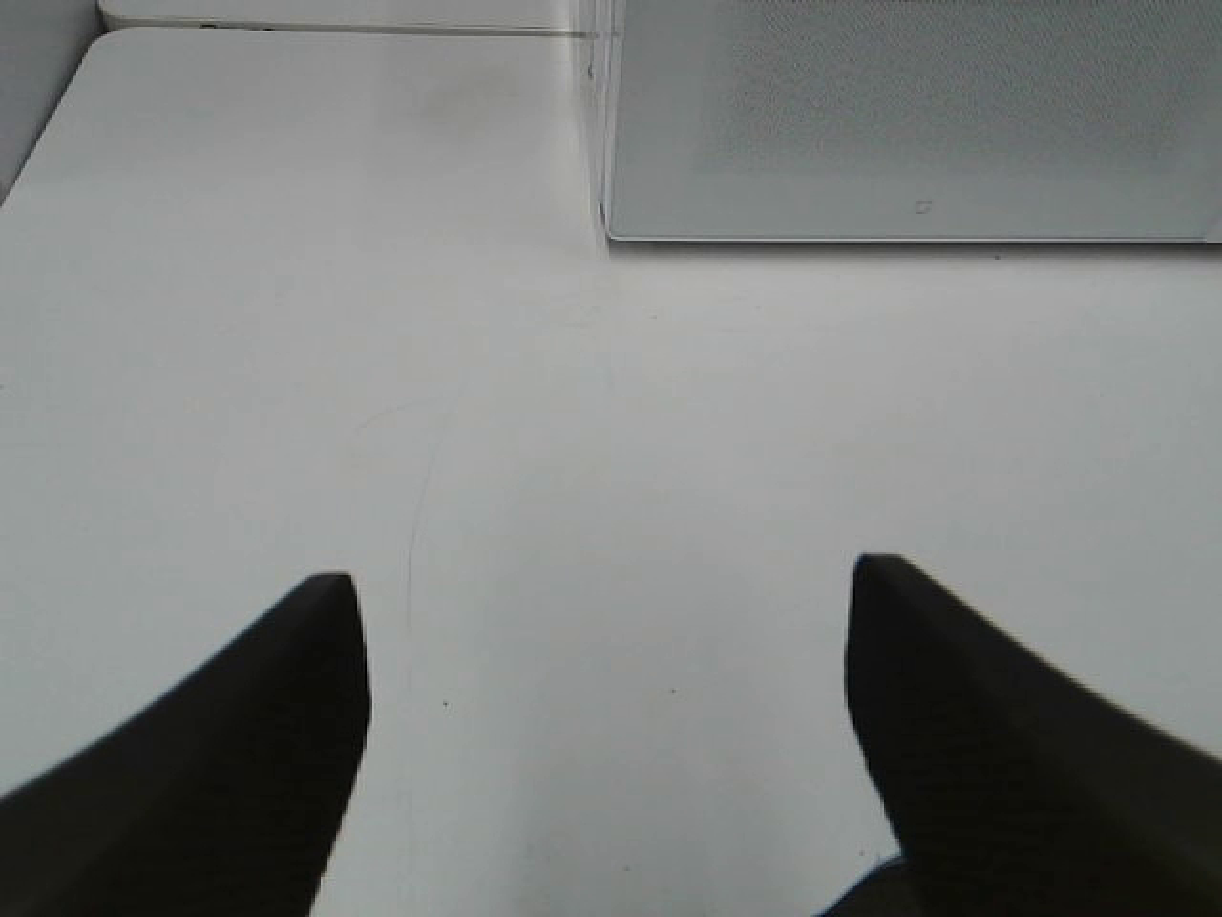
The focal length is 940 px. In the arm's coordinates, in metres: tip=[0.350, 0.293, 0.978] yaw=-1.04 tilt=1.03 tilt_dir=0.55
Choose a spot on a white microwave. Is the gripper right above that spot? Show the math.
White microwave: pixel (917, 113)
Where the gripper would land: below the picture
Gap right in the picture ≈ 0.152 m
Gap up in the picture ≈ 0.358 m
Picture right, in the arm's axes = (cos(yaw), sin(yaw)) = (cos(-1.04), sin(-1.04)) = (0.506, -0.862)
Picture up, in the arm's axes = (-sin(yaw), cos(yaw)) = (0.862, 0.506)
Move = gap right × picture right + gap up × picture up = 0.152 × (0.506, -0.862) + 0.358 × (0.862, 0.506) = (0.386, 0.050) m
Target = tip + move = (0.350, 0.293) + (0.386, 0.050) = (0.736, 0.343) m
Distance to move = √(0.386² + 0.050²) = 0.389 m
Lined up (within 0.02 m)? 0.389 ≥ 0.02, so no
